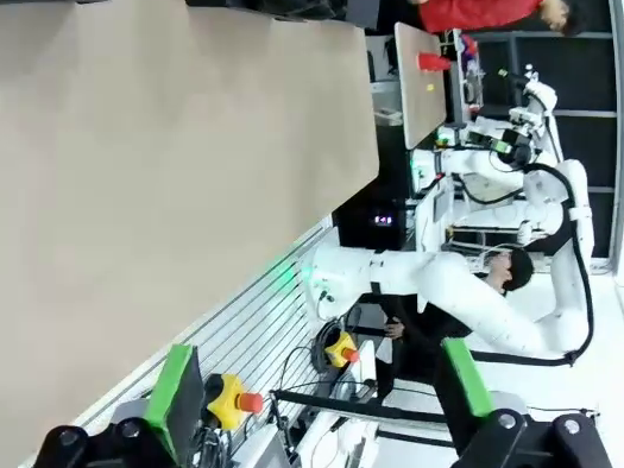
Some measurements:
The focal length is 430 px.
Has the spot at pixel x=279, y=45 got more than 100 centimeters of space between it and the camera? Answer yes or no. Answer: no
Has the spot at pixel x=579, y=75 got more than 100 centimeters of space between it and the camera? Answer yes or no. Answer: yes
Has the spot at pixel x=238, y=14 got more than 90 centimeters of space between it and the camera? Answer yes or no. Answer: no
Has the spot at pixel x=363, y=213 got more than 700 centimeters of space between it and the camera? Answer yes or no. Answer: no
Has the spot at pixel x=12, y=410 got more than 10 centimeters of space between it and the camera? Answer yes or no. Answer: yes
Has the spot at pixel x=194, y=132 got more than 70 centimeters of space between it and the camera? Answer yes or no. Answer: no
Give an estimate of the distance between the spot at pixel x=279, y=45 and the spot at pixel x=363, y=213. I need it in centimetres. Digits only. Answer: 234.6
